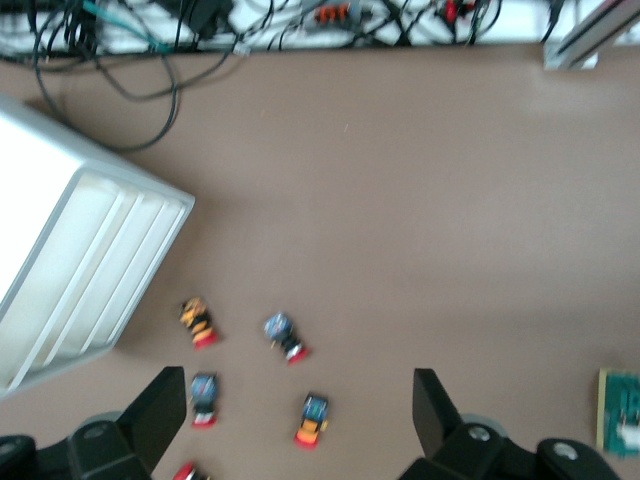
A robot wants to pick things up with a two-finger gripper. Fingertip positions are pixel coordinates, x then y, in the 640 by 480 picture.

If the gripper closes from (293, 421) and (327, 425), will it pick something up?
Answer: Yes

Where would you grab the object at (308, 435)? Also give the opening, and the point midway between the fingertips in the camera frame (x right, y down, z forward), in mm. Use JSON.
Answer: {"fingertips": [[295, 413], [328, 422]], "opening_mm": 54, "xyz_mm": [-18, 277, 616]}

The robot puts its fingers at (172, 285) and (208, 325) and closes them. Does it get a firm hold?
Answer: No

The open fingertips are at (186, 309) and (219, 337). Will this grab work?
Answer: No

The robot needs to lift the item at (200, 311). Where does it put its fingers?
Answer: [[180, 331], [221, 311]]

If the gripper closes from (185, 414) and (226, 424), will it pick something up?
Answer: Yes

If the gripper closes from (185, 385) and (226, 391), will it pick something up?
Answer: Yes

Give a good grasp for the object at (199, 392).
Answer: [[190, 397], [222, 398]]

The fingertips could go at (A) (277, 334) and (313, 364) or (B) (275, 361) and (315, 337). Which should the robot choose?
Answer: B

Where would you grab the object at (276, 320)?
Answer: [[272, 346], [300, 329]]

